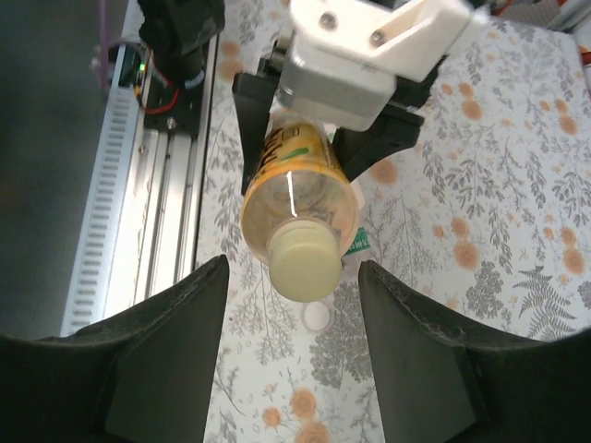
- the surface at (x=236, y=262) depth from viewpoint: 18 in
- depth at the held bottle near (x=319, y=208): 7 in
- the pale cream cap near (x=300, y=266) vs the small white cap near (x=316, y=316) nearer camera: the pale cream cap
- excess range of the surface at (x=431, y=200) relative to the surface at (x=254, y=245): 14 in
